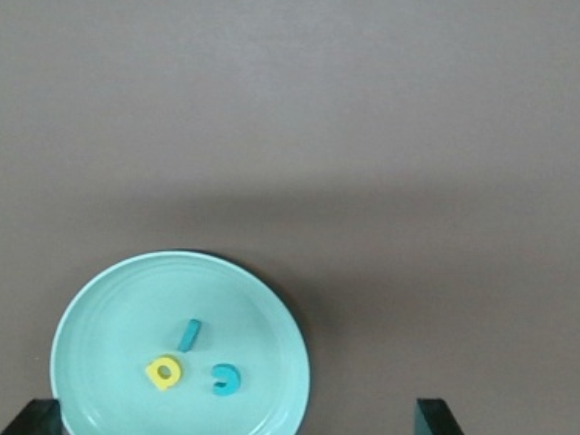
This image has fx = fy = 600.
The estimated distance from the green plate at (96, 412) to the surface at (141, 151) is 21.1cm.
From the surface at (221, 219) to the surface at (529, 56) it is 26.1cm.
Looking through the camera, the green plate at (96, 412) is about 48.1cm away.
From the lens, the surface at (221, 219) is about 46.3cm away.
The distance from the camera to the surface at (93, 130) is 45.1cm.
distance from the surface at (124, 247) to the surface at (147, 253) is roughly 1.9cm
